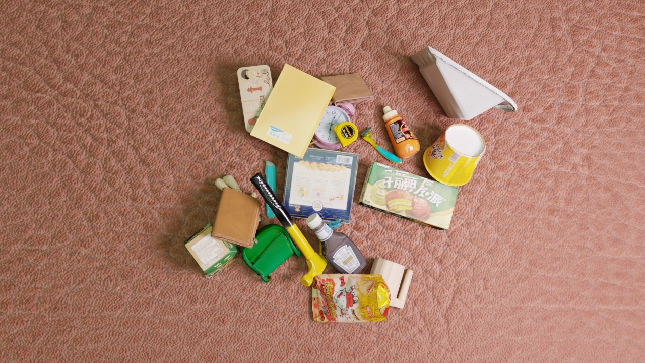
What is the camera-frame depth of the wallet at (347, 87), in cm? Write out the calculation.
Edge pixels: (321, 77), (373, 95)
Real size parallel to the image plane ≈ 14.5 cm
Apparent size = √((373 - 321)² + (95 - 77)²) = 55 px
Focal length ≈ 460 px
Depth = focal length · real size / apparent size = 460 · 14.5 / 55 = 121.3 cm
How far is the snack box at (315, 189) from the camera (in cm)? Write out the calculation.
Edge pixels: (314, 148), (306, 218)
Real size parallel to the image plane ≈ 18.1 cm
Apparent size = √((314 - 306)² + (218 - 148)²) = 70 px
Depth = focal length · real size / apparent size = 460 · 18.1 / 70 = 118.9 cm
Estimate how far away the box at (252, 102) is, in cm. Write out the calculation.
Edge pixels: (240, 67), (250, 132)
Real size parallel to the image plane ≈ 17.2 cm
Apparent size = √((250 - 240)² + (132 - 67)²) = 66 px
Depth = focal length · real size / apparent size = 460 · 17.2 / 66 = 119.9 cm
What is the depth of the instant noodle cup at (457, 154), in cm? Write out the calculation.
Edge pixels: (478, 132), (433, 178)
Real size parallel to the image plane ≈ 16.6 cm
Apparent size = √((478 - 433)² + (178 - 132)²) = 64 px
Depth = focal length · real size / apparent size = 460 · 16.6 / 64 = 119.3 cm
